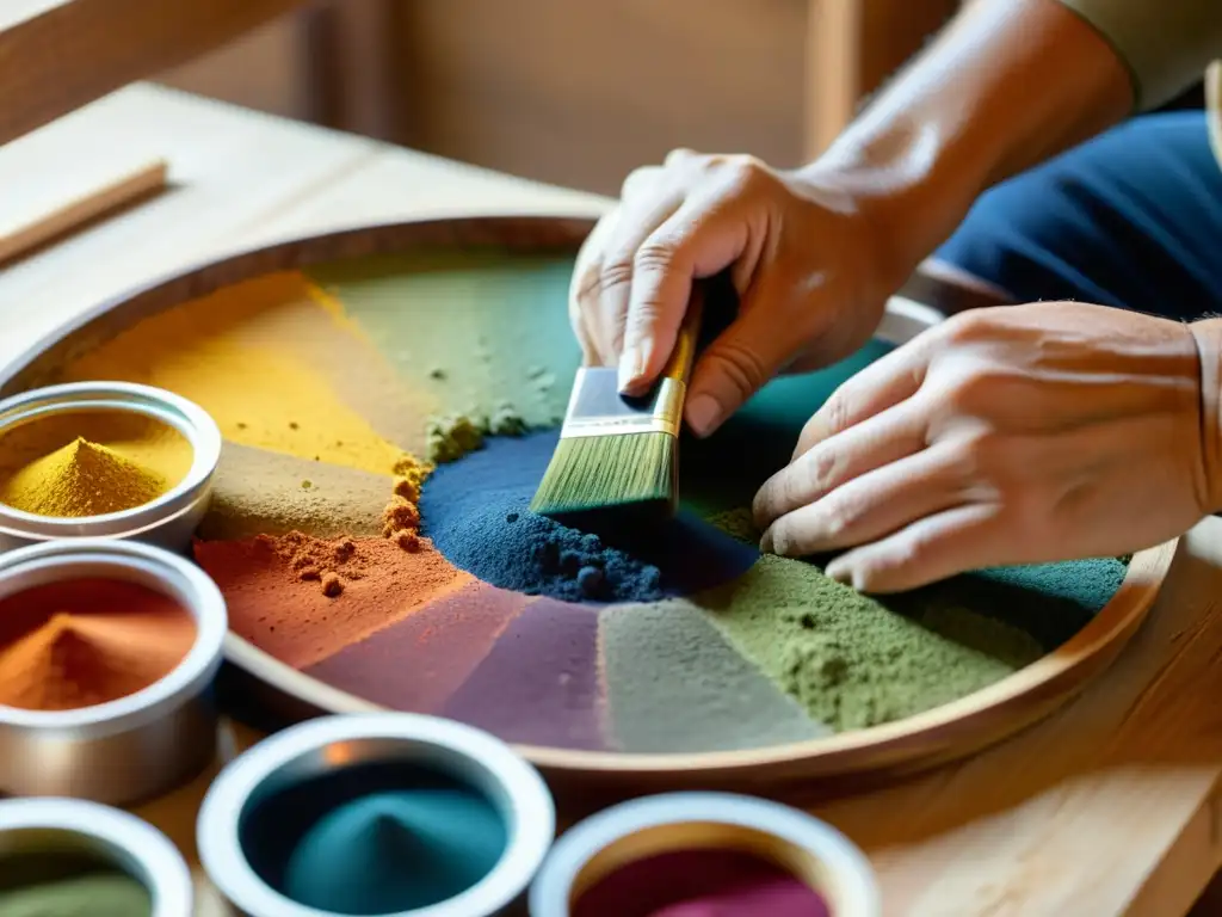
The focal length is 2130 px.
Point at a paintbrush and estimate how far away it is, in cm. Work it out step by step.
Location: (621, 443)
Edges: (572, 523), (704, 294)
Size in pixels = sqrt((704 - 572)^2 + (523 - 294)^2) = 264 px
Real size ≈ 9.0 cm
Depth = focal length * real size / size in pixels = 2130 * 9.0 / 264 = 72.6 cm
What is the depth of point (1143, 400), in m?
0.700
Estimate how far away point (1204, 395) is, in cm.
70.2
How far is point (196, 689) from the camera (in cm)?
61.6
